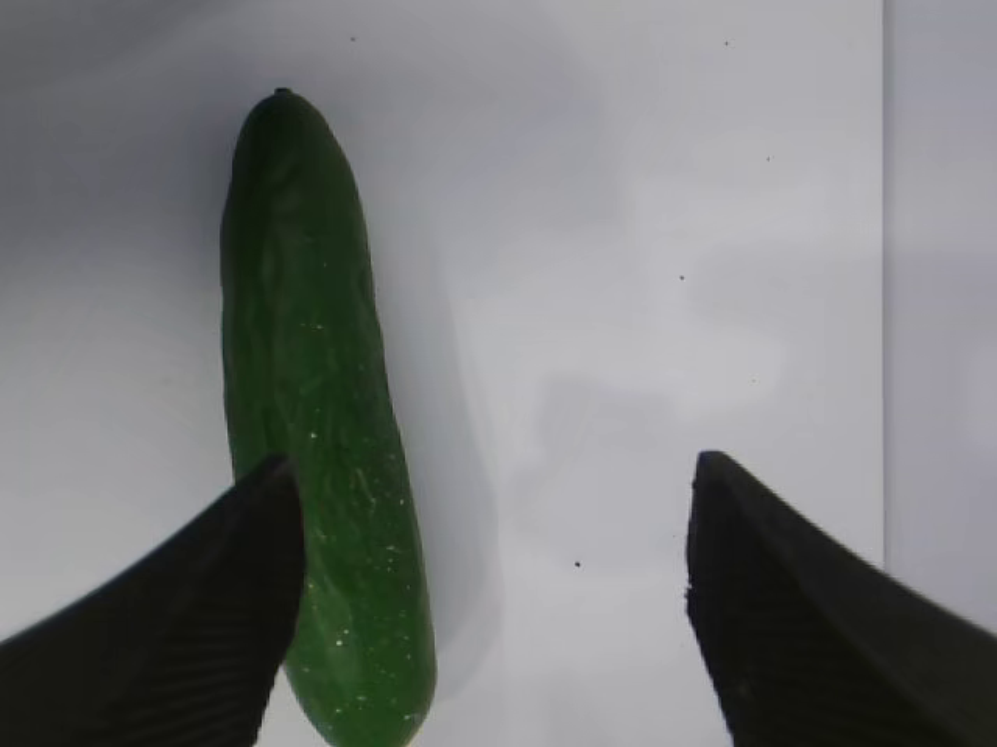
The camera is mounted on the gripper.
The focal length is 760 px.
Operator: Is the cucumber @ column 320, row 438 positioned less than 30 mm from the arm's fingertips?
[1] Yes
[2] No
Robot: [2]
